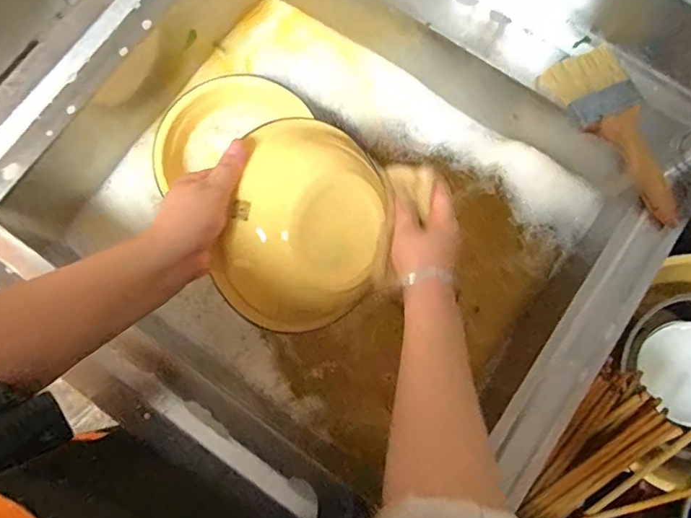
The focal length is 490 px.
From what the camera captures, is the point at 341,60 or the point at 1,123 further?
the point at 341,60

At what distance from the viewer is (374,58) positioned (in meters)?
0.61

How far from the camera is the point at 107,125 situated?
0.61 m

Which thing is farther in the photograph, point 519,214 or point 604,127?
point 519,214

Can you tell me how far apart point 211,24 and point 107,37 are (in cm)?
13.6

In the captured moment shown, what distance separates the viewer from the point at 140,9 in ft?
1.70

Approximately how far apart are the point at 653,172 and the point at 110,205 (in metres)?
0.60

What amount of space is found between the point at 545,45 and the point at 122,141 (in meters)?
0.51

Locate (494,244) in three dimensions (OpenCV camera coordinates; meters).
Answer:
(0.183, -0.018, 0.597)

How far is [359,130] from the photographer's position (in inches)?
24.71

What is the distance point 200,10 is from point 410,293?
418mm

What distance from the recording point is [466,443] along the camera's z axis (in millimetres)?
329

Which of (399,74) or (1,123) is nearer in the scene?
(1,123)

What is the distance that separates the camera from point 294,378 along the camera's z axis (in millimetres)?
545

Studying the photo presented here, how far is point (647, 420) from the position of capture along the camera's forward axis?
0.44 m

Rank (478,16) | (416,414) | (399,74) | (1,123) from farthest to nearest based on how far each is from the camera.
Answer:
(399,74)
(478,16)
(1,123)
(416,414)

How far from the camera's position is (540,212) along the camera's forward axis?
0.59 metres

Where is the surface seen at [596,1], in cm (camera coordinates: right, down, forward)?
(24.3, -24.9, 46.6)

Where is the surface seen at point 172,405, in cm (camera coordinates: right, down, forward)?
(-15.2, 13.0, 44.5)

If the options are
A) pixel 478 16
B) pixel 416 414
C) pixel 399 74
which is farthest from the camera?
pixel 399 74

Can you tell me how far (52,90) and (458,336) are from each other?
0.46 metres

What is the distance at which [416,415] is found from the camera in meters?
0.35

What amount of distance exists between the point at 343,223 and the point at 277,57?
0.32 meters
